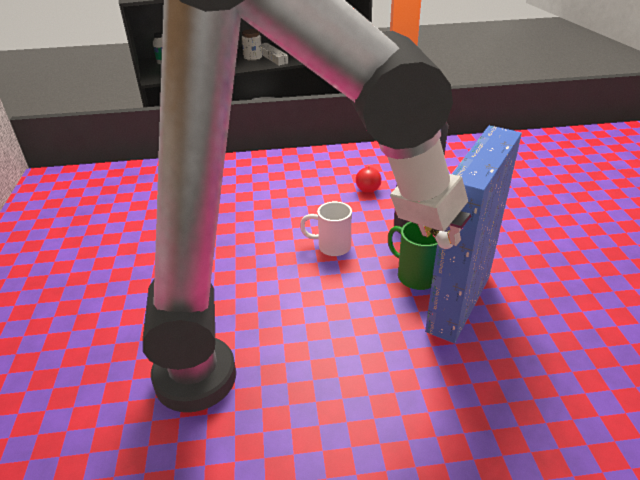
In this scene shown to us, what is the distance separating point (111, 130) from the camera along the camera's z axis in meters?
1.409

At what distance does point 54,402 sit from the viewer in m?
0.818

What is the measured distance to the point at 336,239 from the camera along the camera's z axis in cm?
105.3

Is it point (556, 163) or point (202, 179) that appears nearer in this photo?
point (202, 179)

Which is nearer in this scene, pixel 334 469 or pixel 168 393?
pixel 334 469

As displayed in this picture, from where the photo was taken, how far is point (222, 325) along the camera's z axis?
93.5cm

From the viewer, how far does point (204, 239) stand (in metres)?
0.652

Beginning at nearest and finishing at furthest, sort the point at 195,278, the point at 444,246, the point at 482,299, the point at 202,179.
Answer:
1. the point at 202,179
2. the point at 195,278
3. the point at 444,246
4. the point at 482,299

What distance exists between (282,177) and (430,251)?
1.662ft

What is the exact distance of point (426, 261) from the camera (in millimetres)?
953

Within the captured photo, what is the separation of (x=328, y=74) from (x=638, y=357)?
68.4 centimetres

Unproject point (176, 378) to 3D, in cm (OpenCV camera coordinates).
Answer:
(-21.0, 20.3, 79.2)

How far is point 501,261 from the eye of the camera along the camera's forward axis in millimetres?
1053

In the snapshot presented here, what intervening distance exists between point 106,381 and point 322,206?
0.497 m

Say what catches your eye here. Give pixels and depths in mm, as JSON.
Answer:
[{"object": "box", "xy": [477, 237], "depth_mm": 772}]

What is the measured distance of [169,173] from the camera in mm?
594

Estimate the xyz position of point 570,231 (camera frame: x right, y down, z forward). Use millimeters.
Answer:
(521, -18, 1124)

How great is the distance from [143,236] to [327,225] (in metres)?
0.403
